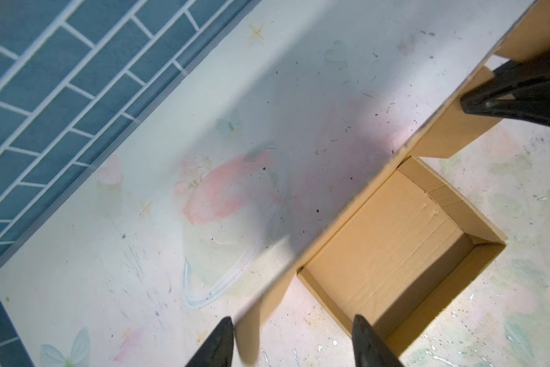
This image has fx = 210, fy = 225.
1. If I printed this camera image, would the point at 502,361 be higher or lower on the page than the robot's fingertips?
lower
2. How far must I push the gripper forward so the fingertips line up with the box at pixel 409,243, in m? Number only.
0.174
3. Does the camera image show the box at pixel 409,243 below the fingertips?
no
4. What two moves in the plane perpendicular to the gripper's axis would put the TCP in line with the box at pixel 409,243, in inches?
right by 6.6; down by 3.5
